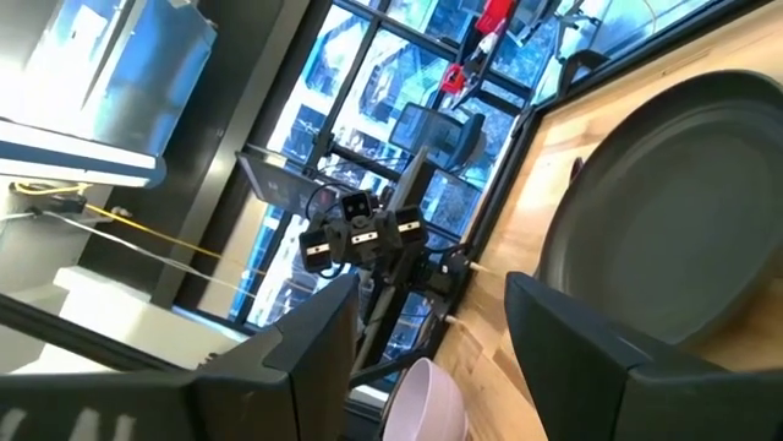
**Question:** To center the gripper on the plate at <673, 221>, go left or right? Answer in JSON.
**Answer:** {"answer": "right"}

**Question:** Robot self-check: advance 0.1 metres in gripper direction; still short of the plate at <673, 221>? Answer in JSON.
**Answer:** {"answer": true}

